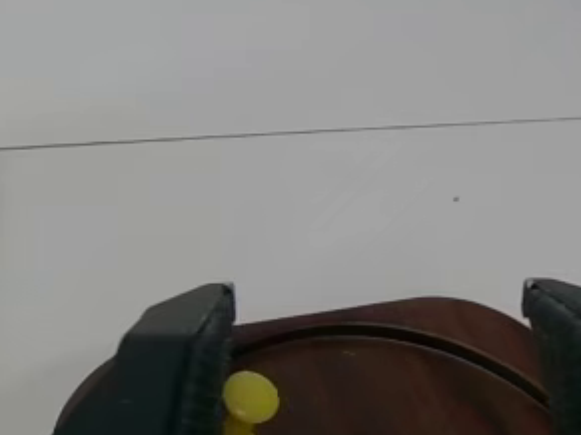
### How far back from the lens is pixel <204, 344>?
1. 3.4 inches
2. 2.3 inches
1

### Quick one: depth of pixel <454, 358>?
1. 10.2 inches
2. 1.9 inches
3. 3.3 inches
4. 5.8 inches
4

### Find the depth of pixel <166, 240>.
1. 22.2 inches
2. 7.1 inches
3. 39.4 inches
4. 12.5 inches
2

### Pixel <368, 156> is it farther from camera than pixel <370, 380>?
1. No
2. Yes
2

